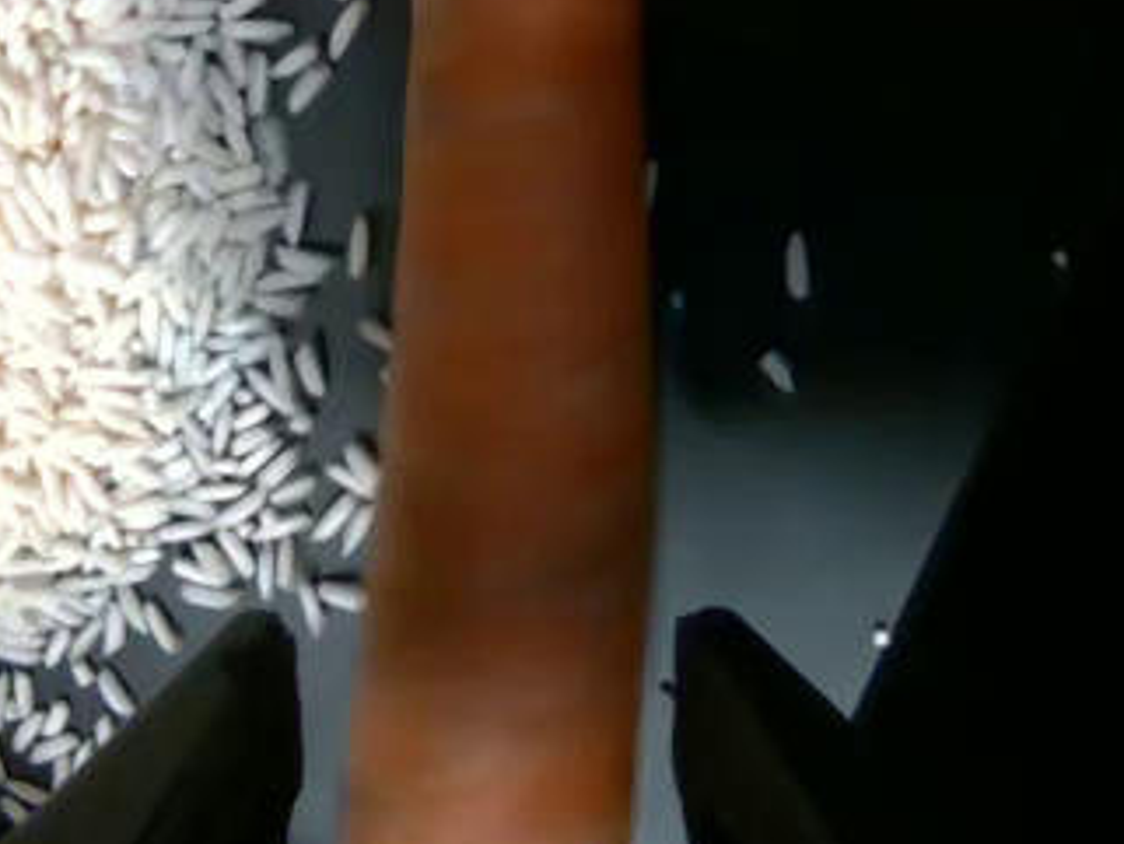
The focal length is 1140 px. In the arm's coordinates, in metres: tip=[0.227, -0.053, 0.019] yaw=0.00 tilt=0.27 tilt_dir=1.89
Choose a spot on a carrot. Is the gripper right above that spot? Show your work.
Carrot: pixel (488, 803)
Going straight down, the gripper lands at: (460, 664)
Offset right in the picture ≈ 0.003 m
Offset up in the picture ≈ -0.012 m
Picture right, in the arm's axes = (cos(yaw), sin(yaw)) = (cos(0.00), sin(0.00)) = (1.000, 0.000)
Picture up, in the arm's axes = (-sin(yaw), cos(yaw)) = (0.000, 1.000)
Move = offset right * picture right + offset up * picture up = 0.003 * (1.000, 0.000) + (-0.012) * (0.000, 1.000) = (0.003, -0.012) m
New position = tip + move = (0.227, -0.053) + (0.003, -0.012) = (0.230, -0.065) m
Length of the move = sqrt(0.003^2 + (-0.012)^2) = 0.012 m
Lined up (within 0.02 m)? 0.012 < 0.02, so yes
